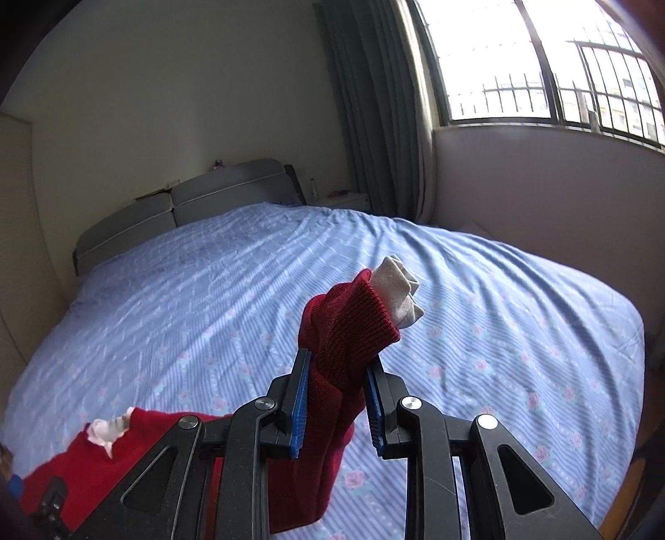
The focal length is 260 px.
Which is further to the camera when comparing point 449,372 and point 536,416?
point 449,372

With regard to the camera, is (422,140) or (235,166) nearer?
(422,140)

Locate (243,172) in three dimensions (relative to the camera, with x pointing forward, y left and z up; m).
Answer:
(1.665, 0.679, 0.835)

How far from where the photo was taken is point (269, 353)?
0.36 metres

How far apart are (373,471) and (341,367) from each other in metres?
0.18

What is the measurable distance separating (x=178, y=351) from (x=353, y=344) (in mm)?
418

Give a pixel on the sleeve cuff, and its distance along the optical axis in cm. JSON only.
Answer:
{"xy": [353, 328], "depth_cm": 10.1}

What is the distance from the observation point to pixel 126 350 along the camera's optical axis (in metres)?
0.40

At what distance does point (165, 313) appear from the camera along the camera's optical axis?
522mm

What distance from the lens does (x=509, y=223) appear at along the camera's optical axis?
1.11m

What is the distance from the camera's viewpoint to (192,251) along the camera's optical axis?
3.447 ft

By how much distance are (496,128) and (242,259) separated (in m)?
1.37

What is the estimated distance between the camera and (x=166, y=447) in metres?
0.05

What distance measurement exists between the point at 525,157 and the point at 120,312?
176.7cm

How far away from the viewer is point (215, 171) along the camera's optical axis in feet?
5.27

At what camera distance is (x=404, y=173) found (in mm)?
1554

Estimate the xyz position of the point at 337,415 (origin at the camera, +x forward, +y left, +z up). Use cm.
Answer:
(9.8, -0.1, -5.5)

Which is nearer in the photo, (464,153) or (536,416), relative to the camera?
(536,416)
